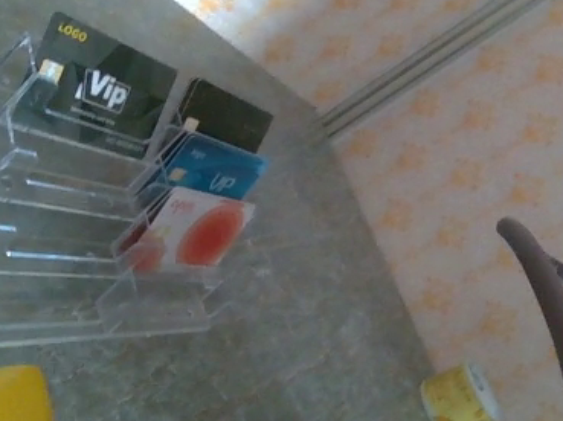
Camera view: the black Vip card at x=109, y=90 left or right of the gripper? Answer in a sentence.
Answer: To reach the black Vip card at x=109, y=90, the hand has to go left.
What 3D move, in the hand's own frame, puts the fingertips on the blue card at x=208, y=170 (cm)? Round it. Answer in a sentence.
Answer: The TCP reaches the blue card at x=208, y=170 after a tool-frame translation of 8 centimetres to the left, 9 centimetres down and 26 centimetres forward.
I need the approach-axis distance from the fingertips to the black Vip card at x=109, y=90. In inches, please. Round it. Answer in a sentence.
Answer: In the pointing direction, the distance still to close between the jaws and the black Vip card at x=109, y=90 is 9 inches.
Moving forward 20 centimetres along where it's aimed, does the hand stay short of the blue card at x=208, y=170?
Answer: Yep
